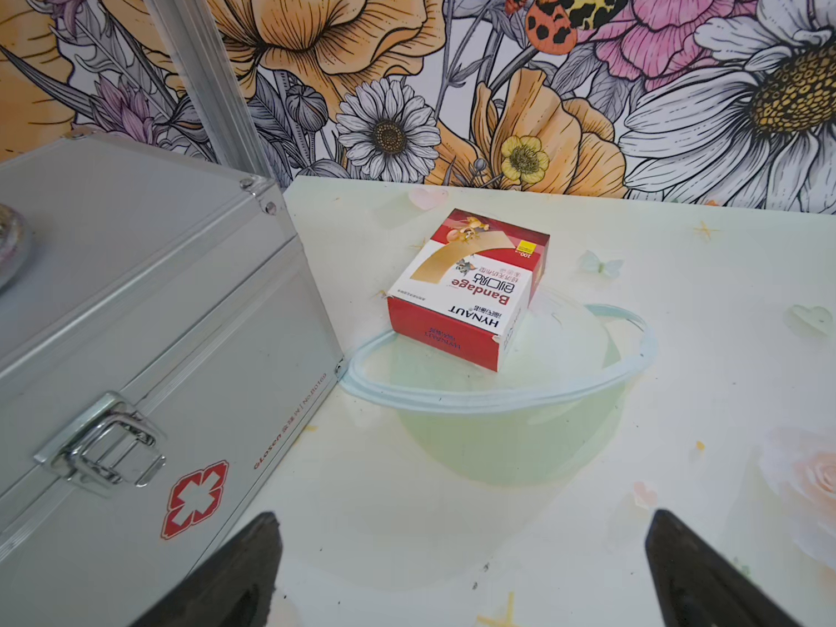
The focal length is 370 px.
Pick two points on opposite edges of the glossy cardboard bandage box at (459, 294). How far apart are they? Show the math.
Actual size ≈ 13.6 cm
Opposite edges: (438, 349), (490, 218)
Size in pixels = √((490 - 438)² + (349 - 218)²) = 141 px
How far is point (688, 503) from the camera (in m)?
0.25
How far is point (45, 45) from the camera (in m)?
0.28
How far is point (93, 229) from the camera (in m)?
0.17
